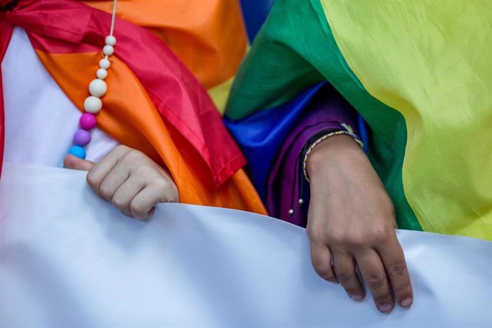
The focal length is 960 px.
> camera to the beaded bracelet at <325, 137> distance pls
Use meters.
~0.821 m.
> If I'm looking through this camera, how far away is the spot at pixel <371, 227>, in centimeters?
~72.9 cm.
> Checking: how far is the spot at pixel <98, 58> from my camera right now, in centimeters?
~82.9 cm.
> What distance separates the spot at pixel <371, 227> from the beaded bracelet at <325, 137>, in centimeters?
~12.0 cm.
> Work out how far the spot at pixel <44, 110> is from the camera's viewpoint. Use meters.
~0.814 m.
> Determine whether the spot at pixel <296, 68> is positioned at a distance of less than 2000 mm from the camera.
Yes.
